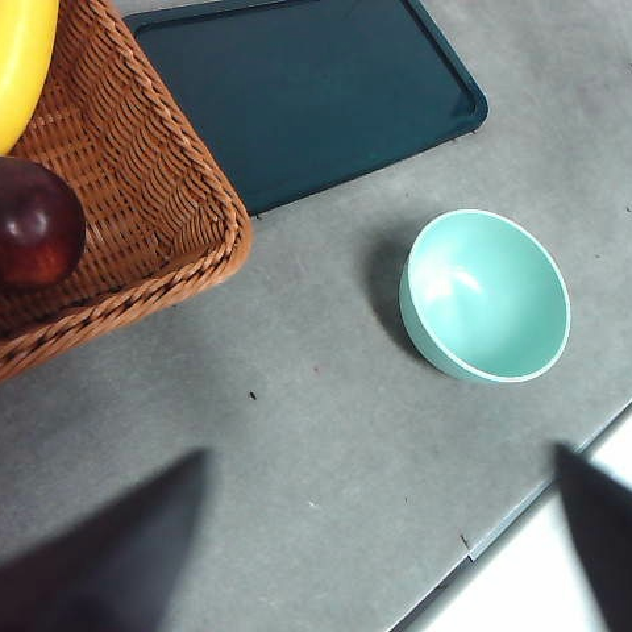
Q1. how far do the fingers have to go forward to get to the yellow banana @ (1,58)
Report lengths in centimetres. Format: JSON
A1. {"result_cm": 22.6}

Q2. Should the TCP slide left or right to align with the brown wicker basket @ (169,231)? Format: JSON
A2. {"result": "left"}

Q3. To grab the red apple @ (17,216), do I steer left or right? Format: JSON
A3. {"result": "left"}

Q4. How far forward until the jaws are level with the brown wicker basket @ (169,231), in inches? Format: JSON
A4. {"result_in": 9.6}

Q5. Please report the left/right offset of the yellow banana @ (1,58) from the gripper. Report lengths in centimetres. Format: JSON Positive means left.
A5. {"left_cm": 19.5}

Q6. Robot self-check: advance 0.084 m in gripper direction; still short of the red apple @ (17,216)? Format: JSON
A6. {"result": true}

